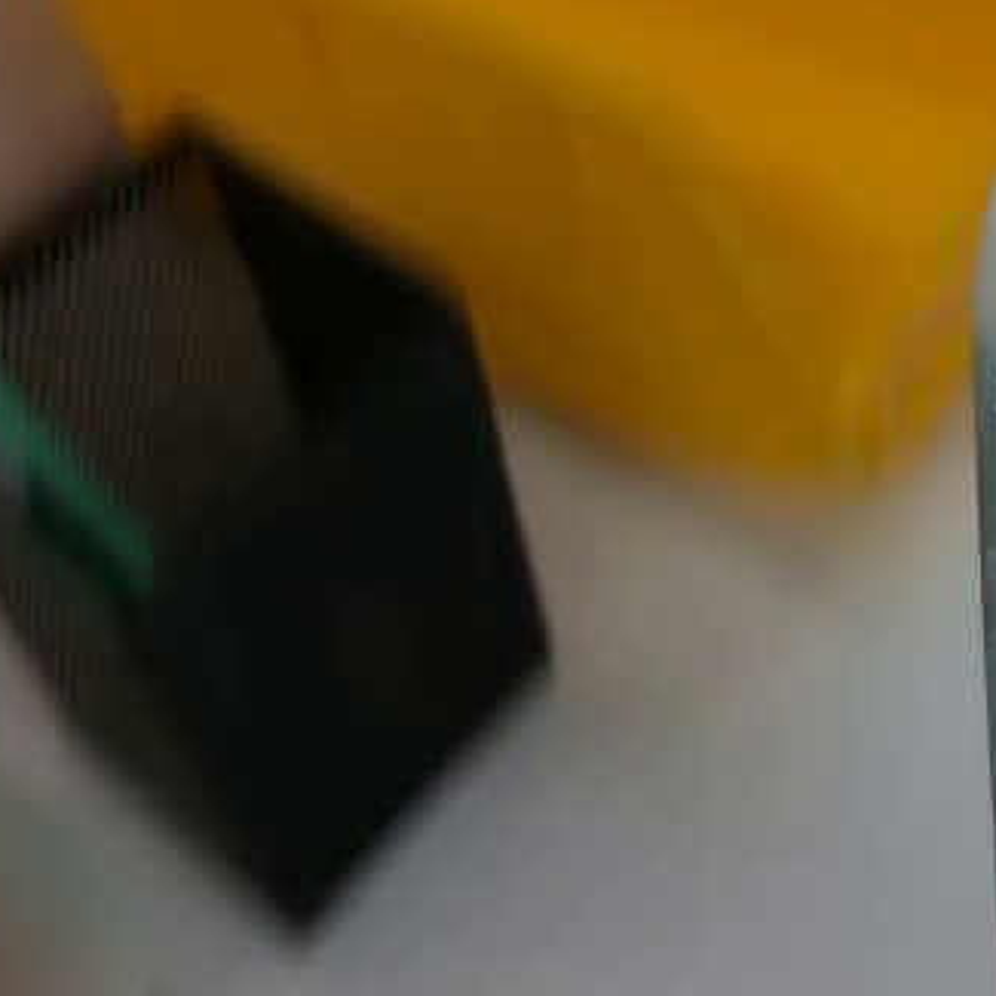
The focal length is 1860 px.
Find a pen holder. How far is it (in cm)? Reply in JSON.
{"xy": [277, 568], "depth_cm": 28.9}
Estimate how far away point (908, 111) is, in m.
0.454
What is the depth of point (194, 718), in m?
0.292
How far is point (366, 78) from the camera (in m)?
0.364
